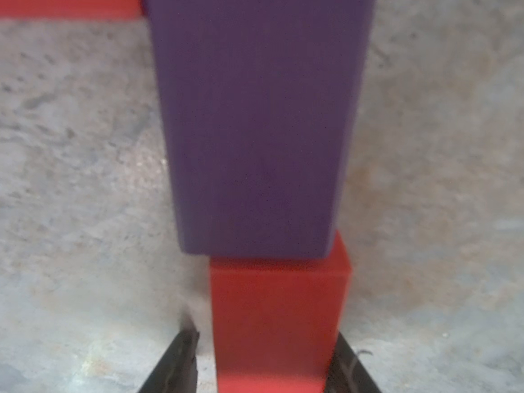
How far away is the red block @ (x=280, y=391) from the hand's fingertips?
~1.4 centimeters.
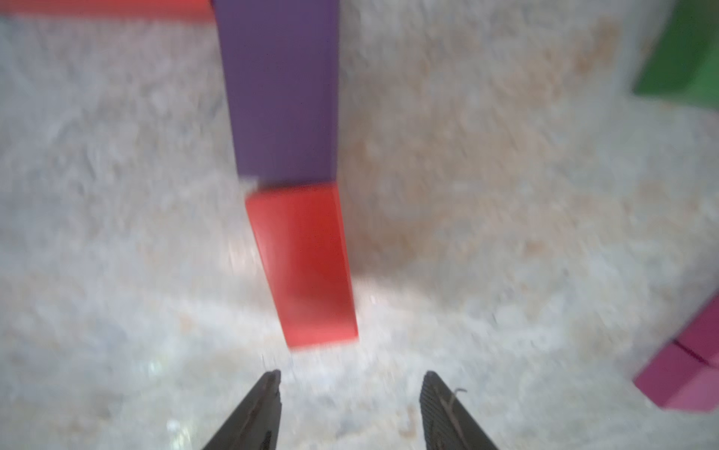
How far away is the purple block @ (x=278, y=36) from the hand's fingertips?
~10.4 centimeters.
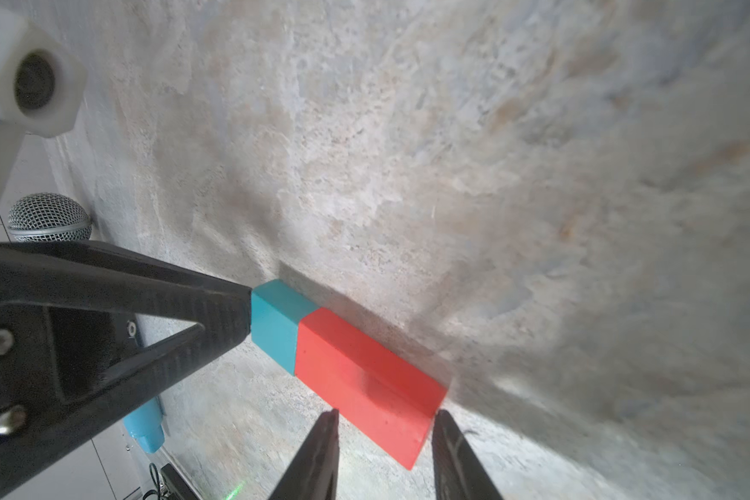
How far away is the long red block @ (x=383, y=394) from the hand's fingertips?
~0.8 centimeters.
